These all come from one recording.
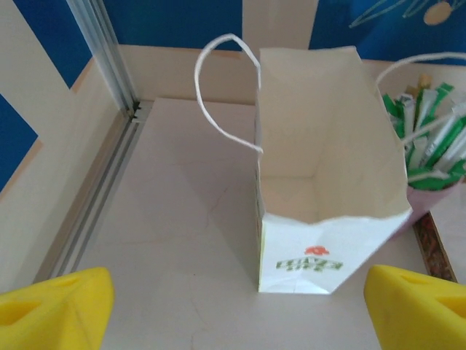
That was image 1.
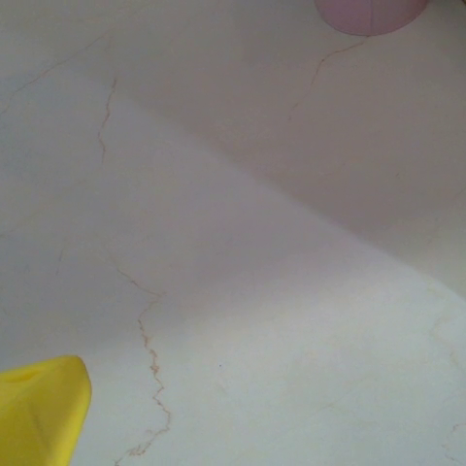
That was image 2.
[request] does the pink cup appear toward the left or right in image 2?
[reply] right
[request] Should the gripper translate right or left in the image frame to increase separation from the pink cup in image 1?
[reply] left
